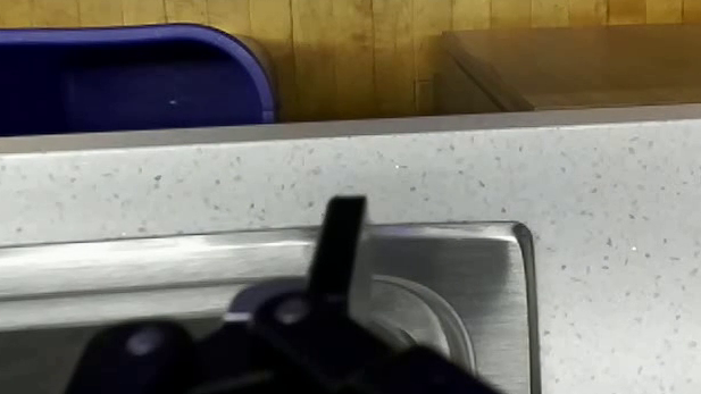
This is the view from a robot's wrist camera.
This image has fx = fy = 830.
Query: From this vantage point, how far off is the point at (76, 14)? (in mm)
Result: 1207
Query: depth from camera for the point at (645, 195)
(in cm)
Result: 38.2
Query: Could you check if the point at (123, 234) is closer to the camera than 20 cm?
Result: no
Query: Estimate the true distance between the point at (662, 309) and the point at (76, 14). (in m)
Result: 1.021
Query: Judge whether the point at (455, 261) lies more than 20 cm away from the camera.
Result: yes
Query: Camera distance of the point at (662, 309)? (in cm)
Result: 39.7
